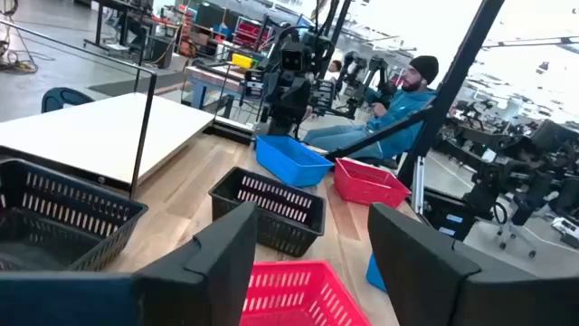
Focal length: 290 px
### Relative to my fingertips, how far to the side is the red basket at (298, 290)?
0.3 cm left

### If the gripper moves 9 cm in the direction it points, is it still short of the red basket at (298, 290), or not? Reply YES or NO.
YES

